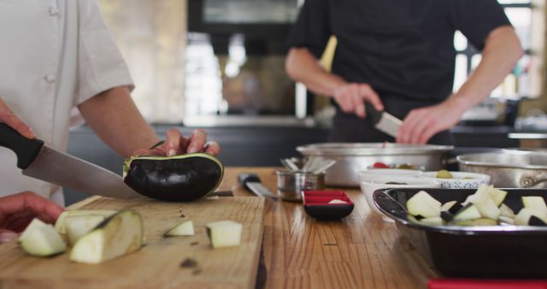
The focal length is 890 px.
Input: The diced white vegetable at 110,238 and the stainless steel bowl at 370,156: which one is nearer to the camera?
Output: the diced white vegetable
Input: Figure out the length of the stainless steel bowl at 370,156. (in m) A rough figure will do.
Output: approximately 0.3 meters
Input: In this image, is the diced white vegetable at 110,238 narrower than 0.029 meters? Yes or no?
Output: no
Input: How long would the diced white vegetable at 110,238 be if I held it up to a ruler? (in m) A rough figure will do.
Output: approximately 0.1 meters
